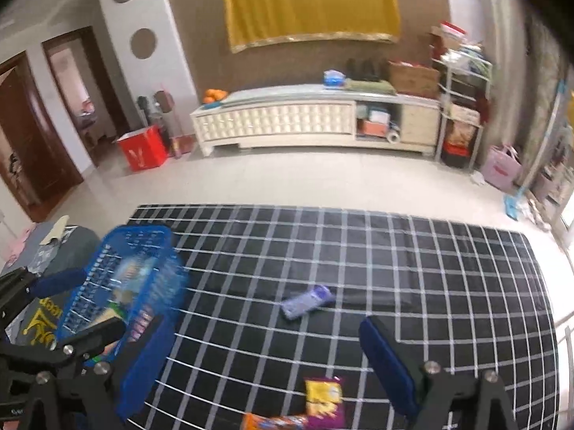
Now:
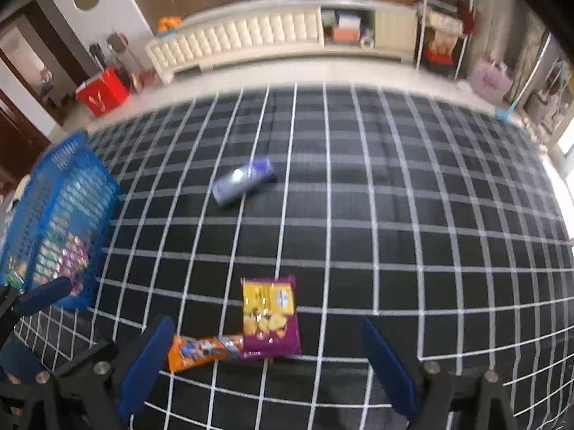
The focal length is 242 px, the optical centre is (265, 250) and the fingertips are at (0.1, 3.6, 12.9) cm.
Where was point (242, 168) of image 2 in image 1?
[306, 292]
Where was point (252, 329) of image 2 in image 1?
[313, 411]
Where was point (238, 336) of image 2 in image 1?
[302, 416]
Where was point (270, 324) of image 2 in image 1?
[325, 408]
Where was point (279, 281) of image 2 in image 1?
[332, 380]
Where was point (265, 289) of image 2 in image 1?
[322, 386]
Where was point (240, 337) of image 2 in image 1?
[304, 417]
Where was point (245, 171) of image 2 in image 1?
[308, 295]
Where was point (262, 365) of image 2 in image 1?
out of view
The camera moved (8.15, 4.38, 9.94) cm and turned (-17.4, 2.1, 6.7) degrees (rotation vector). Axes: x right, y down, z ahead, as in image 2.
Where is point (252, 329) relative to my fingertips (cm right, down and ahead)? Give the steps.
In image 1: (313, 411)
Lens distortion: too large to triangulate
Depth by eye: about 20.2 cm
Right of the camera: about -1.1 cm
Down from the camera: about 6.9 cm
From the fingertips = (right, down, depth) - fingertips = (-1.1, 6.9, 20.2) - (0.1, 3.6, 12.9) = (-1.2, 3.3, 7.3) cm
Is that point where the fingertips would close? no
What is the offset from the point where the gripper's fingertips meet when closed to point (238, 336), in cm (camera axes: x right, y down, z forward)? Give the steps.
In image 1: (302, 416)
Lens distortion: too large to triangulate
Depth by eye: about 20.6 cm
Right of the camera: about -2.4 cm
Down from the camera: about 7.8 cm
From the fingertips = (right, down, depth) - fingertips = (-2.4, 7.8, 20.6) - (0.1, 3.6, 12.9) = (-2.5, 4.2, 7.7) cm
Is that point where the fingertips would close? no
